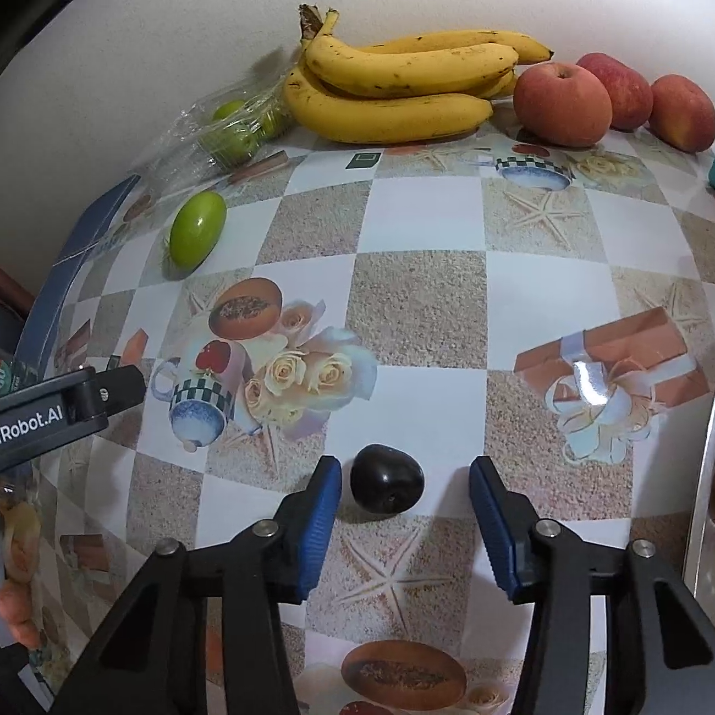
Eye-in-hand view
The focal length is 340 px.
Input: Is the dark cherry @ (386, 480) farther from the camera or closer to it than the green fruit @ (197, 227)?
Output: closer
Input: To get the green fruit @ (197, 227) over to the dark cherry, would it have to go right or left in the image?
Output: right
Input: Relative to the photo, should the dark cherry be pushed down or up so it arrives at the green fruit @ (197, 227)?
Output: up
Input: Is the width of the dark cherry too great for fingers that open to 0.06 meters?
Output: no
